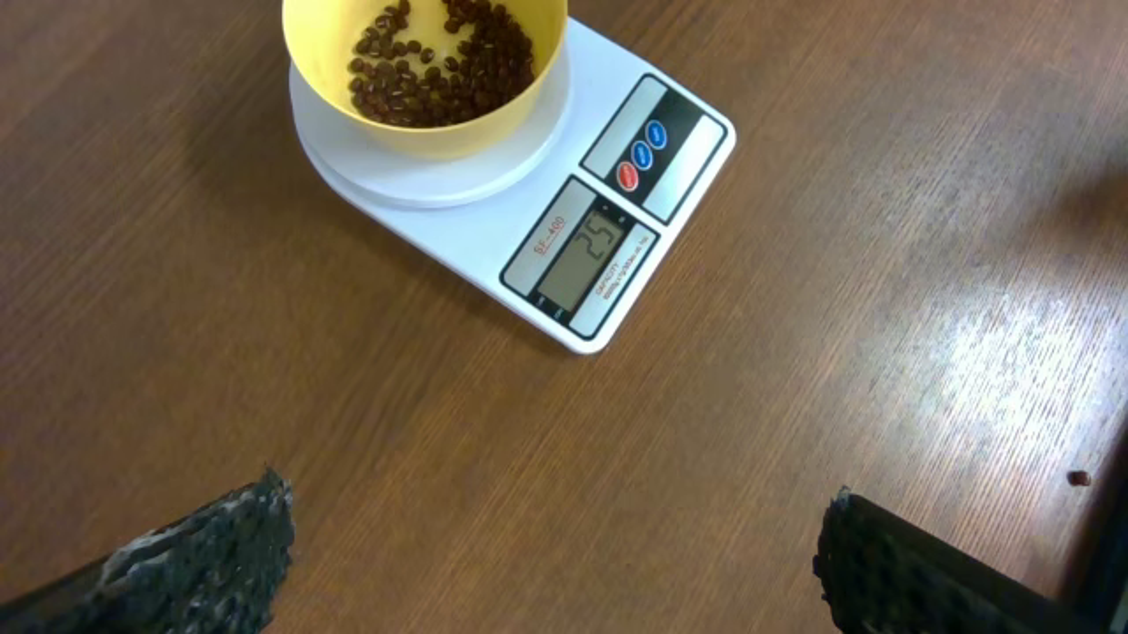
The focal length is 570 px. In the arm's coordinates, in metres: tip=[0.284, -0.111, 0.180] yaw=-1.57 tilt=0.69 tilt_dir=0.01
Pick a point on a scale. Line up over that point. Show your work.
Scale: at (607, 210)
Going straight down, the gripper lands at: (563, 478)
Gap right in the image ≈ 0.021 m
Gap up in the image ≈ 0.132 m
Image right, in the arm's axes = (cos(yaw), sin(yaw)) = (cos(-1.57), sin(-1.57)) = (0.001, -1.000)
Image up, in the arm's axes = (-sin(yaw), cos(yaw)) = (1.000, 0.001)
Move = gap right × image right + gap up × image up = 0.021 × (0.001, -1.000) + 0.132 × (1.000, 0.001) = (0.132, -0.021) m
Goal = tip + move = (0.284, -0.111) + (0.132, -0.021) = (0.416, -0.132) m
Distance to move = √(0.132² + (-0.021)²) = 0.134 m
Lined up before moving (within 0.02 m)? 0.134 ≥ 0.02, so no
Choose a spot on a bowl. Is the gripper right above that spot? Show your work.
Bowl: at (429, 71)
Going straight down, the gripper lands at: (563, 478)
Gap right in the image ≈ -0.068 m
Gap up in the image ≈ 0.193 m
Image right, in the arm's axes = (cos(yaw), sin(yaw)) = (cos(-1.57), sin(-1.57)) = (0.001, -1.000)
Image up, in the arm's axes = (-sin(yaw), cos(yaw)) = (1.000, 0.001)
Move = gap right × image right + gap up × image up = -0.068 × (0.001, -1.000) + 0.193 × (1.000, 0.001) = (0.193, 0.068) m
Goal = tip + move = (0.284, -0.111) + (0.193, 0.068) = (0.477, -0.043) m
Distance to move = √(0.193² + 0.068²) = 0.205 m
Lined up (within 0.02 m)? 0.205 ≥ 0.02, so no
